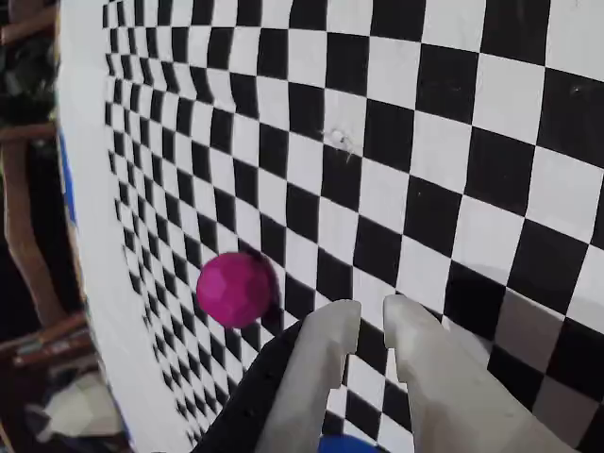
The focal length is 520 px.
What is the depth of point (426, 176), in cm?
15.1
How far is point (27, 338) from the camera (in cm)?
108.6
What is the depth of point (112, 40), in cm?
32.2
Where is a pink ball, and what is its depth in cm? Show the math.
Location: (236, 280)
Edges: (201, 274), (268, 305)
Size in pixels = sqrt((268 - 201)**2 + (305 - 274)**2) = 74 px
Actual size ~ 3.2 cm
Depth = focal length * actual size / size in pixels = 520 * 3.2 / 74 = 22.5 cm
